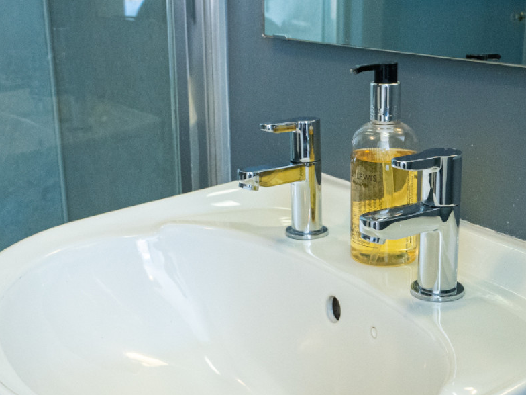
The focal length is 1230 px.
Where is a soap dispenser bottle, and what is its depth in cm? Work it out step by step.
Location: (381, 170)
Edge pixels: (379, 265), (384, 63)
Span in pixels = √((384 - 379)² + (265 - 63)²) = 202 px
True span ≈ 19.4 cm
Distance = focal length × true span / span in pixels = 1230 × 19.4 / 202 = 118.1 cm
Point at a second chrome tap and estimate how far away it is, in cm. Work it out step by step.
Location: (427, 222)
Edge pixels: (425, 152), (430, 299)
Span in pixels = √((430 - 425)² + (299 - 152)²) = 147 px
True span ≈ 13.1 cm
Distance = focal length × true span / span in pixels = 1230 × 13.1 / 147 = 109.6 cm
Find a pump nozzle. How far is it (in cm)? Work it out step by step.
Location: (382, 91)
Edge pixels: (378, 63), (388, 121)
Span in pixels = √((388 - 378)² + (121 - 63)²) = 59 px
True span ≈ 5.6 cm
Distance = focal length × true span / span in pixels = 1230 × 5.6 / 59 = 116.7 cm
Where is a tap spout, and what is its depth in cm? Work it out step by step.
Location: (402, 220)
Edge pixels: (358, 228), (454, 207)
Span in pixels = √((454 - 358)² + (228 - 207)²) = 98 px
True span ≈ 8.5 cm
Distance = focal length × true span / span in pixels = 1230 × 8.5 / 98 = 106.7 cm
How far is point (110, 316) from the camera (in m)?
1.298
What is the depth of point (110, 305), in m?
1.303
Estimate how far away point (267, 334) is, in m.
1.285
